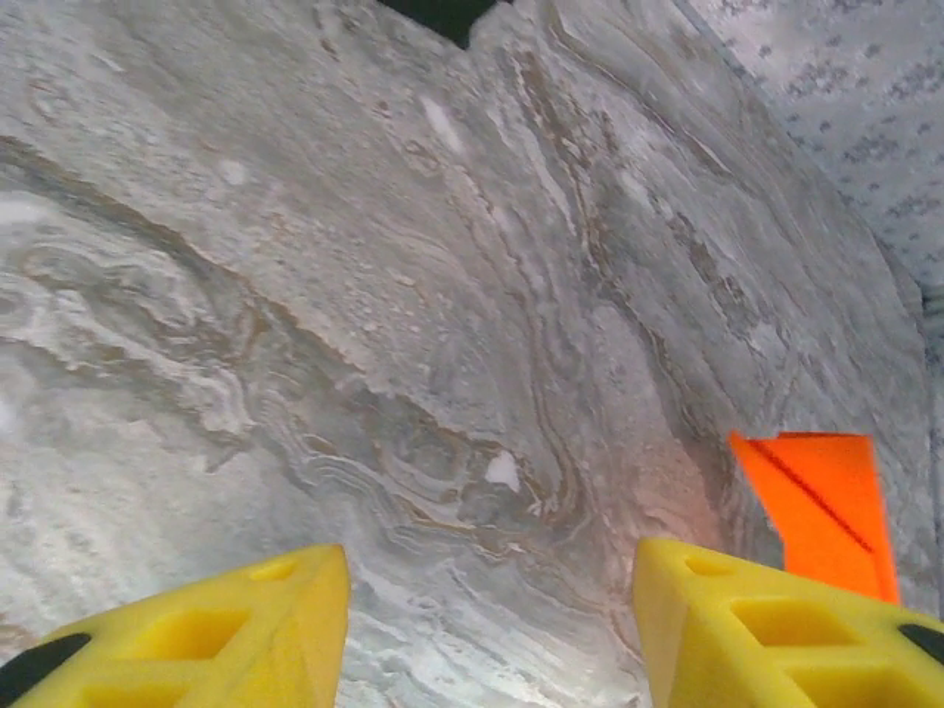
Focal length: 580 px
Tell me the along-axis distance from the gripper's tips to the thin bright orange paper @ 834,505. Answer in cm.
approx. 17.9 cm

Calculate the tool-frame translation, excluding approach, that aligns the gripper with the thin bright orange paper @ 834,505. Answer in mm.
right: 189 mm, down: 136 mm

